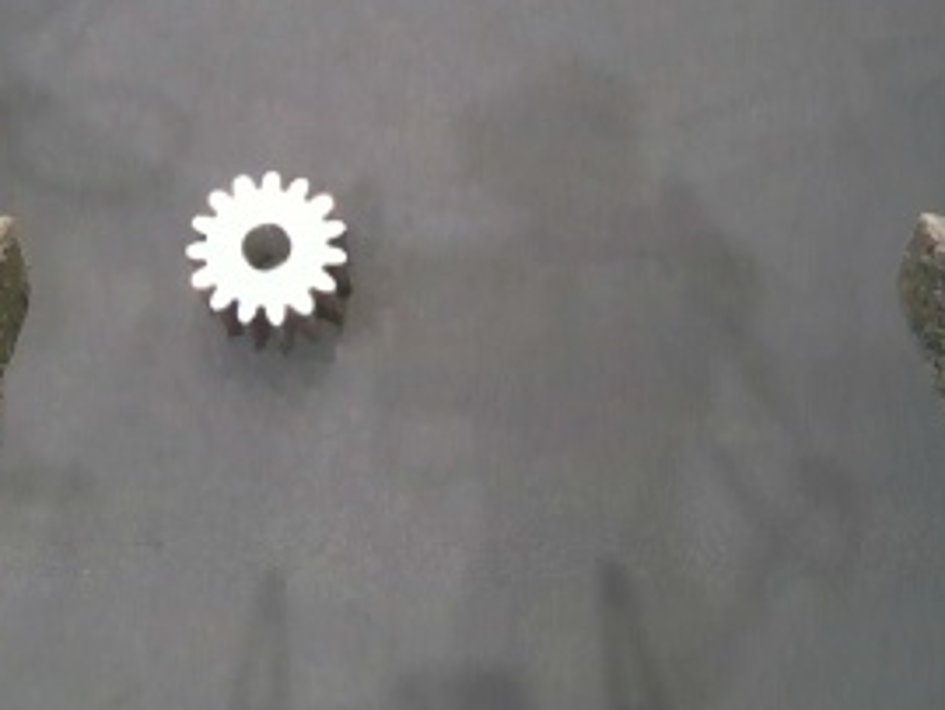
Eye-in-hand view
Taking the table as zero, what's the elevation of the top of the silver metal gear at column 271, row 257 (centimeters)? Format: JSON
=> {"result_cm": 3.2}
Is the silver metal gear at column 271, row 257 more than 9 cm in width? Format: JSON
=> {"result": false}
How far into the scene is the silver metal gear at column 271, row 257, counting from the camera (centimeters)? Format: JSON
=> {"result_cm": 36.8}
